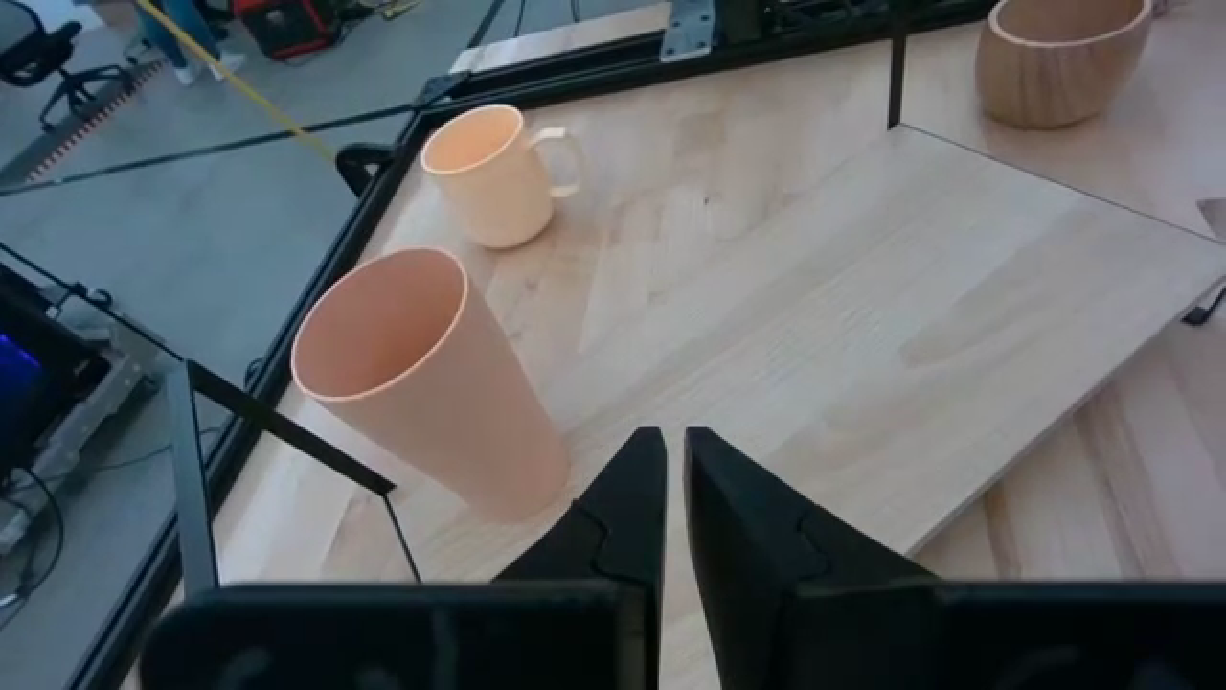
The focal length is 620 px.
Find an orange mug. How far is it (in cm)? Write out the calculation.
Position in the image: (487, 173)
Opposite edges: (451, 206), (564, 129)
Span in the image = √((564 - 451)² + (206 - 129)²) = 137 px
Physical span ≈ 10.6 cm
Depth = focal length × physical span / span in the image = 620 × 10.6 / 137 = 48.0 cm
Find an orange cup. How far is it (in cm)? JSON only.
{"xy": [431, 384], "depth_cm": 22.6}
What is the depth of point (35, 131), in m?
4.044
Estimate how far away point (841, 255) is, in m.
0.356
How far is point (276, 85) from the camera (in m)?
3.538
